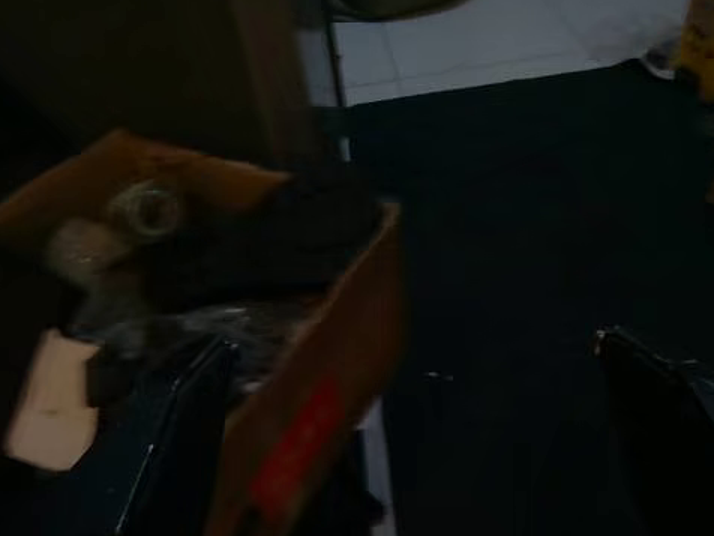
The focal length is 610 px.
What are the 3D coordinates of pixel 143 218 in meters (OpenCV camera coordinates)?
(-0.183, -0.042, 0.532)

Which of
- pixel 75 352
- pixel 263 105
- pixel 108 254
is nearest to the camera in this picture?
pixel 75 352

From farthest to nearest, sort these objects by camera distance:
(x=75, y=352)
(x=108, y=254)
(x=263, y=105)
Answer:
(x=263, y=105)
(x=108, y=254)
(x=75, y=352)

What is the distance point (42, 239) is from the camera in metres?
0.567

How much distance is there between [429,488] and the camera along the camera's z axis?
2.892 feet

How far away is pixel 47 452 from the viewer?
412 millimetres

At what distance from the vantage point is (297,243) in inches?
18.53

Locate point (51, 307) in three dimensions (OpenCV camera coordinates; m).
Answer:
(-0.217, 0.028, 0.443)

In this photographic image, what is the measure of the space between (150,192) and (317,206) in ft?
0.521

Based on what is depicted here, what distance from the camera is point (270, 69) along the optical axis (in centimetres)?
68.6

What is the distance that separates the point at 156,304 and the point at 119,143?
0.215 m

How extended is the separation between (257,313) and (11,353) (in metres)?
0.180

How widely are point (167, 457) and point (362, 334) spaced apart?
1.311 feet

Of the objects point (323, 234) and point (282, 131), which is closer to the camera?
point (323, 234)

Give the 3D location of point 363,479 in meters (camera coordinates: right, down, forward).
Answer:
(0.011, 0.314, 0.908)

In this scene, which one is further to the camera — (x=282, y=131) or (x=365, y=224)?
(x=282, y=131)

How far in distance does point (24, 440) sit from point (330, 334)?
220 mm

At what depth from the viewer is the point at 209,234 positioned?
507 millimetres

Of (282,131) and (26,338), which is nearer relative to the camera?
(26,338)

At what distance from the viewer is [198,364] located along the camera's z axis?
3.63 inches

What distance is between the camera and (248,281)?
472 mm

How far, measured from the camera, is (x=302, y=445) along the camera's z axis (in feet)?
1.445

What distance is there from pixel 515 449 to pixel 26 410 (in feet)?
2.247
